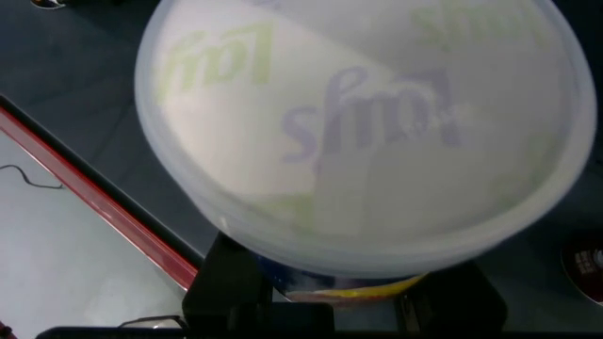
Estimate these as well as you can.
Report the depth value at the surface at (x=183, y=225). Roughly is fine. 256 mm
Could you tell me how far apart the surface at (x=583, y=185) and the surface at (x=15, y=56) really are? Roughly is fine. 621 mm
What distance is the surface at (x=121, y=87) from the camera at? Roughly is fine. 335 mm
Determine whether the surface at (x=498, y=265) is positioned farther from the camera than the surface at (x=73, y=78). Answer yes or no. no
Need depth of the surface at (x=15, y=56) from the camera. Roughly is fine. 356 mm
